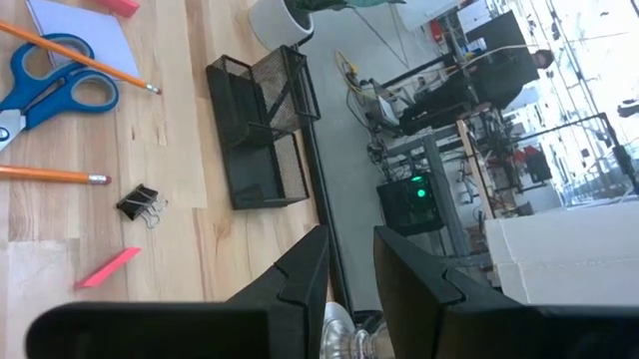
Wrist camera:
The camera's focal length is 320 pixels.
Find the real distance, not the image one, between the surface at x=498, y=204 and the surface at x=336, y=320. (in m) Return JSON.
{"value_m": 2.80}
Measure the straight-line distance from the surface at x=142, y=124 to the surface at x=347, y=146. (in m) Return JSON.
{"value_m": 2.45}
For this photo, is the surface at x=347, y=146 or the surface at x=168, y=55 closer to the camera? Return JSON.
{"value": "surface at x=168, y=55"}
